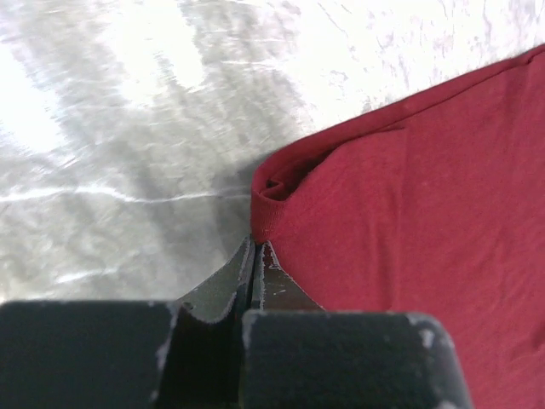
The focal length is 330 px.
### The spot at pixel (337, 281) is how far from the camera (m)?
0.226

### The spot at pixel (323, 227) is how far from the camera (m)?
0.208

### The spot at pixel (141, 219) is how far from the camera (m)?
0.166

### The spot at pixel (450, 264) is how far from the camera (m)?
0.272

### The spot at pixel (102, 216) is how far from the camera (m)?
0.158

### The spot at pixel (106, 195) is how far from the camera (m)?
0.155

